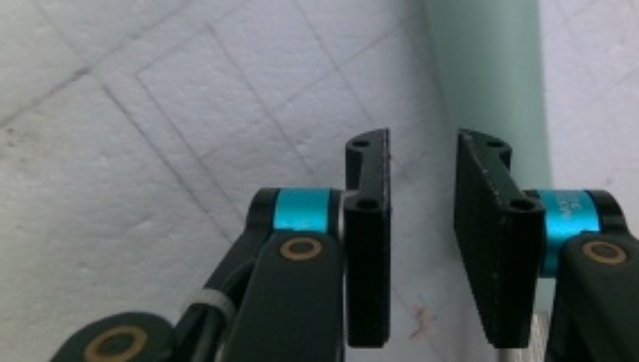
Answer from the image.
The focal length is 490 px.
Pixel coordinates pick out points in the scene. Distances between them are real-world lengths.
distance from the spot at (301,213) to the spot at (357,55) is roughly 5 cm
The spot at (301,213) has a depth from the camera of 8 cm.
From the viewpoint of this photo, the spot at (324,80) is 12 cm away.
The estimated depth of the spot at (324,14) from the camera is 11 cm.
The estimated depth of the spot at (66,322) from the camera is 12 cm.
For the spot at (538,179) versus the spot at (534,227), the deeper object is the spot at (538,179).
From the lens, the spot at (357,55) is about 12 cm away.
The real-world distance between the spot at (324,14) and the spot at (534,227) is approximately 7 cm.
